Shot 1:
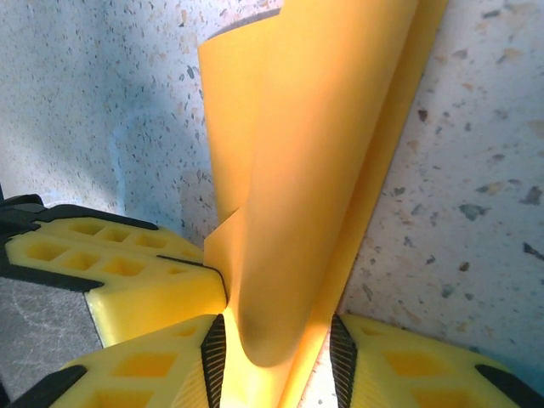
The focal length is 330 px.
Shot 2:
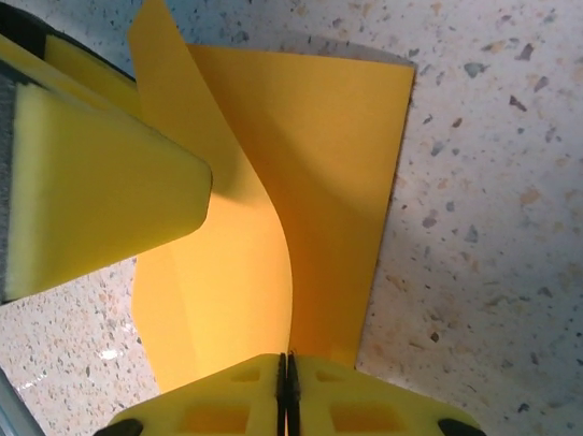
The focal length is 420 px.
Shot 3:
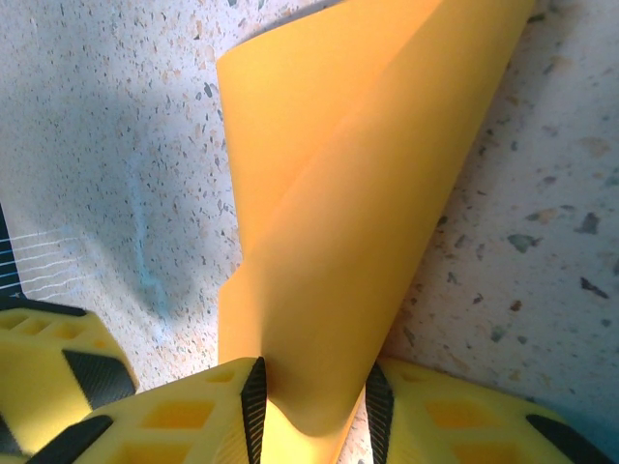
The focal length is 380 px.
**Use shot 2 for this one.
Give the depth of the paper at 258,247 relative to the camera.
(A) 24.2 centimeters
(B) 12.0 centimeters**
(B)

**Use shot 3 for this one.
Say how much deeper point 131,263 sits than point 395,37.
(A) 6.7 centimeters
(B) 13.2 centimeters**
(B)

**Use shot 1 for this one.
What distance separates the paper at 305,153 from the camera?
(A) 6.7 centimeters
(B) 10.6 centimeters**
(A)

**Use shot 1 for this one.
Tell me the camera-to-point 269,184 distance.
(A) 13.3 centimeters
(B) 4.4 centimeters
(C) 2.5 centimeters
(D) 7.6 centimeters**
(D)

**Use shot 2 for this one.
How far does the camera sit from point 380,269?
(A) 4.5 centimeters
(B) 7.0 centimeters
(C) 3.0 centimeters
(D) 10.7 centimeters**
(D)

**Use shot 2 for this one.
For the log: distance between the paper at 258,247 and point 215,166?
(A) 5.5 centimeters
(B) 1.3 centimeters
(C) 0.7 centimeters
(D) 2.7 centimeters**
(D)

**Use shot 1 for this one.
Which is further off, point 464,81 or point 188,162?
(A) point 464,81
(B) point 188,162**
(B)

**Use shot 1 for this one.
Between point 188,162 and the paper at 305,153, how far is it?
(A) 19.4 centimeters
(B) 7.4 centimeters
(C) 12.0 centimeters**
(B)

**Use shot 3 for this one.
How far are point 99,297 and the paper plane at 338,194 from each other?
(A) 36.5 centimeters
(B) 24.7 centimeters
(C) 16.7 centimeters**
(B)

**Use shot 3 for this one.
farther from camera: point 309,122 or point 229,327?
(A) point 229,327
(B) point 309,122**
(A)

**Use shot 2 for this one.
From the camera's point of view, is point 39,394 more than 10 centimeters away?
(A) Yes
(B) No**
(A)

